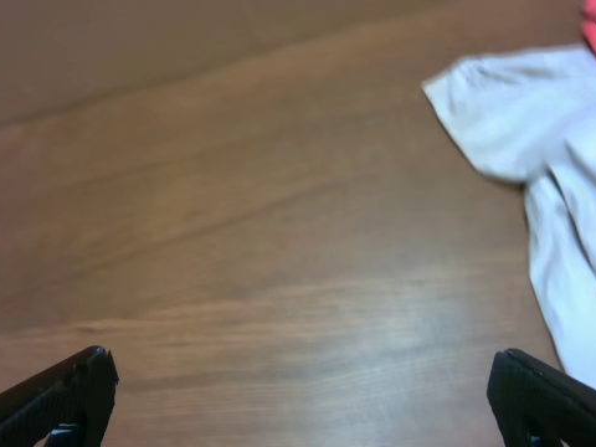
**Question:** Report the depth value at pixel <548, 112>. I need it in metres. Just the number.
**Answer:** 0.410

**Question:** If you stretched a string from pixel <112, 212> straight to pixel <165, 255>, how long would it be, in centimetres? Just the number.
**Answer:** 11.7

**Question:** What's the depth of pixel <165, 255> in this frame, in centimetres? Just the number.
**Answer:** 48.4

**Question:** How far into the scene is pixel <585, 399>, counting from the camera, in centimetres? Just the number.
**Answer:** 6.6

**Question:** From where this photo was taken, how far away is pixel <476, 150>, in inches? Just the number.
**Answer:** 16.8

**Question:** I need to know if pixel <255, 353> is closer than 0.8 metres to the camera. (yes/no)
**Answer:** yes

